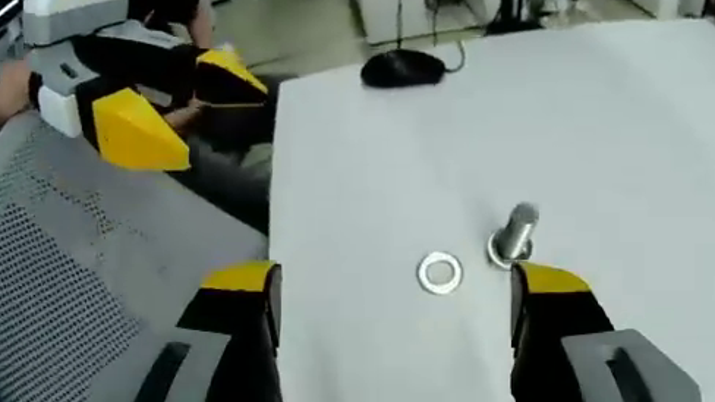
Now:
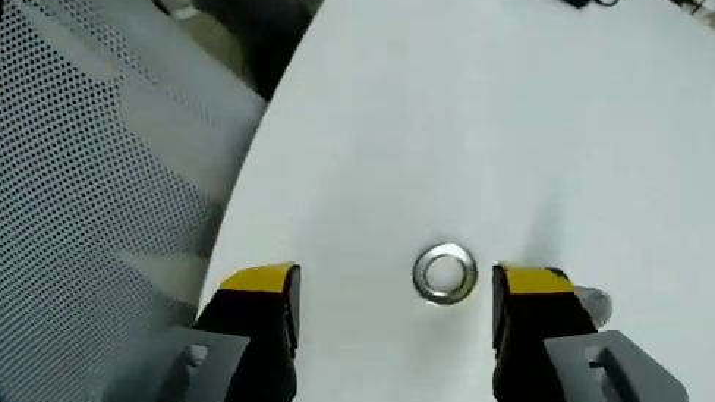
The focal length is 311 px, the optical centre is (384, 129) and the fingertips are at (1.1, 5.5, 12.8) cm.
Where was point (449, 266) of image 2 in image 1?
[441, 267]
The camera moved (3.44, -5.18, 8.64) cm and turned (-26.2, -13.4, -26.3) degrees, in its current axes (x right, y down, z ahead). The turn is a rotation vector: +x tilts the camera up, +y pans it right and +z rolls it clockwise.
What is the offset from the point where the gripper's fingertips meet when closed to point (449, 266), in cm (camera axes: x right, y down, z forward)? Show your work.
Match in image 1: (441, 267)
Lens distortion: small
Without the rotation = (441, 267) rotated by (26.2, 13.4, 26.3) degrees = (475, 150)
Parallax in y = 150 - 266 = -116 px
Pixels from centre = 150 - 129 = 21 px
Depth = (focal length * move down - pixels from centre * move ahead) / parallax = (311 * (-5.18) - 21 * 8.64) / (-116) = (-1610.98 - 181.44) / (-116) = -1792.42 / (-116) = 15.5 cm
Right of the camera ≈ 3.5 cm
Down from the camera ≈ 7.4 cm
Offset = (right, down, depth) - fingertips = (3.5, 7.4, 15.5) - (1.1, 5.5, 12.8) = (2.4, 1.9, 2.7) cm
Between the fingers? no
